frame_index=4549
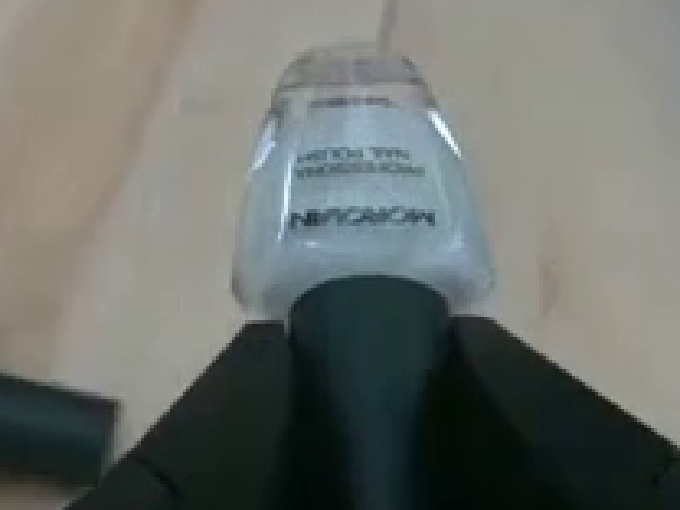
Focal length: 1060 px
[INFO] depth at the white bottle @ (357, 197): 11.4 cm
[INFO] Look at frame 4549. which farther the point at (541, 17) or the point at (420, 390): The point at (541, 17)
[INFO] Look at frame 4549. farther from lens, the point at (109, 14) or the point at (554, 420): The point at (109, 14)
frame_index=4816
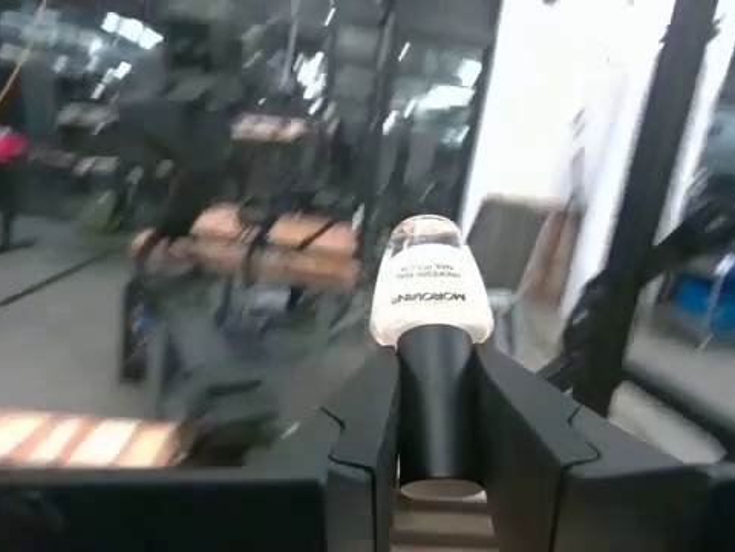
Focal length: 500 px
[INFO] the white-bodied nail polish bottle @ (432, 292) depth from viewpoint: 11.4 cm
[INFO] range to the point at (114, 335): 292.9 cm
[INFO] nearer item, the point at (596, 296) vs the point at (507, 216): The point at (596, 296)
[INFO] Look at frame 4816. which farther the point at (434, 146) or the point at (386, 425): The point at (434, 146)
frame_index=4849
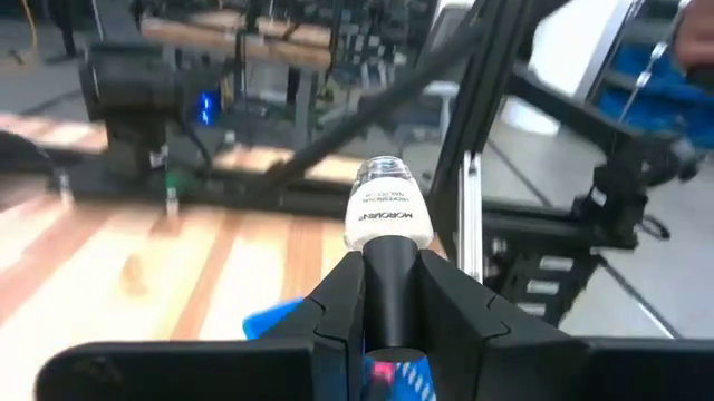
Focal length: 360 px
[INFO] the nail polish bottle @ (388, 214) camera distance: 11.0 cm
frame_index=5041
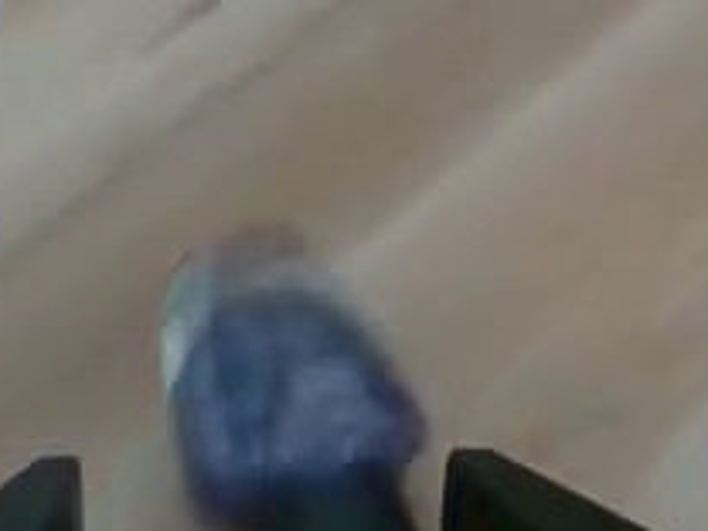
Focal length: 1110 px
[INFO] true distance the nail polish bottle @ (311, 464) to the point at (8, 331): 4.9 cm
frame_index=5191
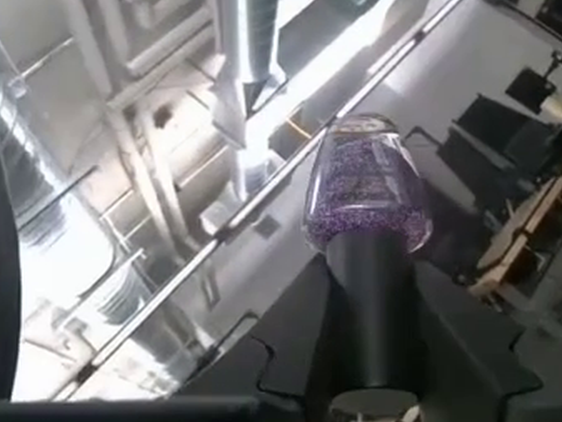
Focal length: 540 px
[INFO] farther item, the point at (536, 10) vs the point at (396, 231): The point at (536, 10)
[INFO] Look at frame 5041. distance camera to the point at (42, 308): 14.8 cm
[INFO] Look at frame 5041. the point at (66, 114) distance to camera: 17.0 cm
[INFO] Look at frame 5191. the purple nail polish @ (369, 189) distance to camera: 10.6 cm
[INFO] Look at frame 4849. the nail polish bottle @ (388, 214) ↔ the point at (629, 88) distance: 476.5 cm
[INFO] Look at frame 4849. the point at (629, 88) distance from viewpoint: 374.6 cm
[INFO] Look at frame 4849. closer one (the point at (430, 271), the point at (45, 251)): The point at (430, 271)
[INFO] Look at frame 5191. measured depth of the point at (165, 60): 312.9 cm
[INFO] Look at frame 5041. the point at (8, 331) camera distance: 14.5 cm
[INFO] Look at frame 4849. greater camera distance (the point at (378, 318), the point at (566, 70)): The point at (566, 70)
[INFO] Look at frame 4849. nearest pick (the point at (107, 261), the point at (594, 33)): The point at (107, 261)
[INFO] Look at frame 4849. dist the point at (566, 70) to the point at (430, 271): 445.3 cm
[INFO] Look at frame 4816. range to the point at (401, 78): 435.9 cm
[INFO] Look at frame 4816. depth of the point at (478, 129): 443.8 cm
